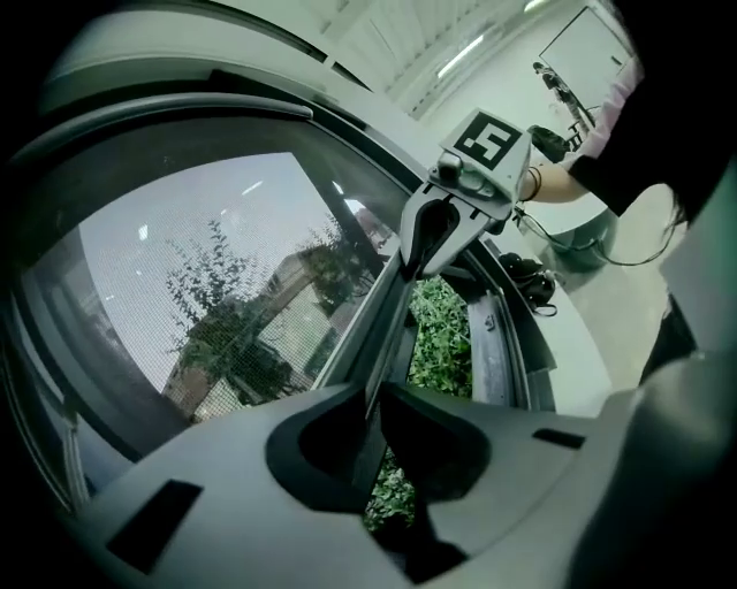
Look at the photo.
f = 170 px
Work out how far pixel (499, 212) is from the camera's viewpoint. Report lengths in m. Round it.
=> I'd say 0.15 m.
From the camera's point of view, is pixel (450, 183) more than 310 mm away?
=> No.
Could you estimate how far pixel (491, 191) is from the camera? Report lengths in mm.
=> Around 142 mm.
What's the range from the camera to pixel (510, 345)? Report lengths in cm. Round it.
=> That's 32 cm.
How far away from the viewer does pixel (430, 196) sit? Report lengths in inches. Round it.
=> Approximately 7 in.
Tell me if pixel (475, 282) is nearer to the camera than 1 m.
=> Yes.
